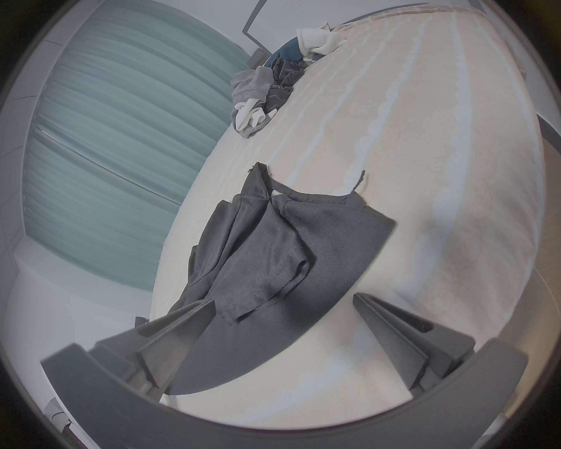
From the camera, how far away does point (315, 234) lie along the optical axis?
115 mm

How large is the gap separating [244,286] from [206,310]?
0.202ft

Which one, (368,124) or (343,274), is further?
(368,124)

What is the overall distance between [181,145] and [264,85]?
1.355 meters

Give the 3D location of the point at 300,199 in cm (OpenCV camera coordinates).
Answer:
(2.0, -2.5, 14.9)

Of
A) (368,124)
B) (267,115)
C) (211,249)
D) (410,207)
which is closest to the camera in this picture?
(410,207)

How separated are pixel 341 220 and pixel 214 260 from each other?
0.553ft

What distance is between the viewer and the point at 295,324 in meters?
0.095

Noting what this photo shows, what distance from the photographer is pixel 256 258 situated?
5.63 inches

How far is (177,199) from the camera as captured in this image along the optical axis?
144.0cm

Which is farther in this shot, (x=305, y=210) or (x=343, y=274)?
(x=305, y=210)

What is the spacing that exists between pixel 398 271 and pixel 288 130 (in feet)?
0.837

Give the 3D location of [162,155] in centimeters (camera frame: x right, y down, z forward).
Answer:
(-114.0, -67.3, 115.3)

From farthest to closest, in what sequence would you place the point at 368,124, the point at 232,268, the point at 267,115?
the point at 267,115
the point at 232,268
the point at 368,124

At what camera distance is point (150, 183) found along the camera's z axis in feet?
3.997

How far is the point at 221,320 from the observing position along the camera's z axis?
0.488ft

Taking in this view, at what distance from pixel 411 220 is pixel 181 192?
179.7cm

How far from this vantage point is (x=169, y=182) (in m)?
1.312

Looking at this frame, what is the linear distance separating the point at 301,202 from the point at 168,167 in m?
1.667

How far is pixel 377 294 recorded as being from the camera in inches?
2.86

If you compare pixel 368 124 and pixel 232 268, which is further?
pixel 232 268

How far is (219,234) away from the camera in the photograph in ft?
0.808

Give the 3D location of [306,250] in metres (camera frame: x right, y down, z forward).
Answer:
(0.020, 0.020, 0.114)
